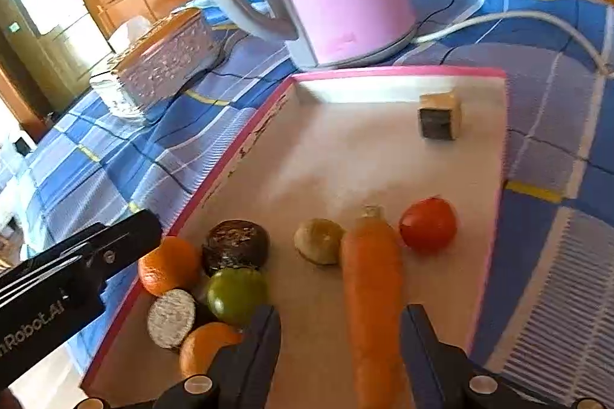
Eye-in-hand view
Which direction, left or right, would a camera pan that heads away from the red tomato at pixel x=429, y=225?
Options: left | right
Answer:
left
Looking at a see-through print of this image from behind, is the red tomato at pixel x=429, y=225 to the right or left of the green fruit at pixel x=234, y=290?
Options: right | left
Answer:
left
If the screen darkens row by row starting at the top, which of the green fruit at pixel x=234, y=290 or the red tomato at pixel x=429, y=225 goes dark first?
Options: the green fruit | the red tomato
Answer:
the red tomato
